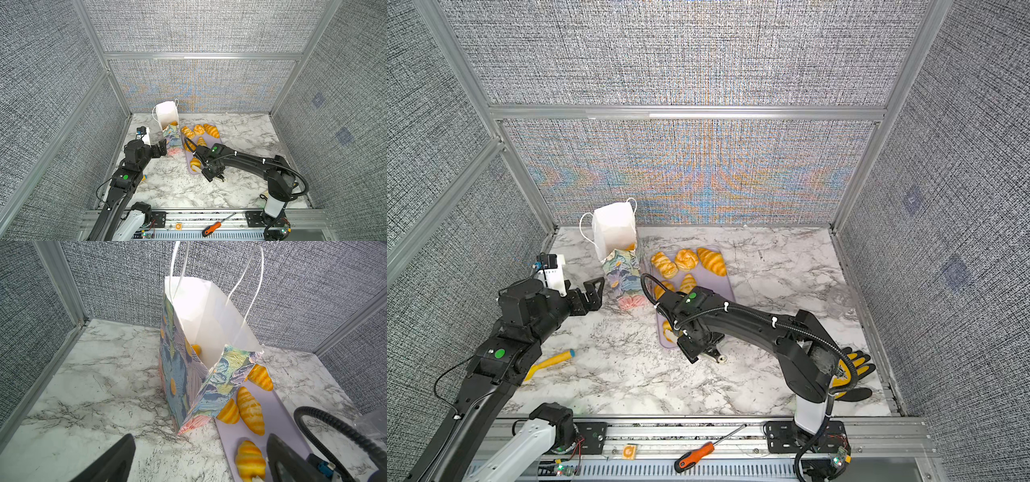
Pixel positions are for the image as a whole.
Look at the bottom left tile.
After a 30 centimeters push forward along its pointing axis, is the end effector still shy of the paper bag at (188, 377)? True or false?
False.
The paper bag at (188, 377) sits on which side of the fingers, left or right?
Left, no doubt.
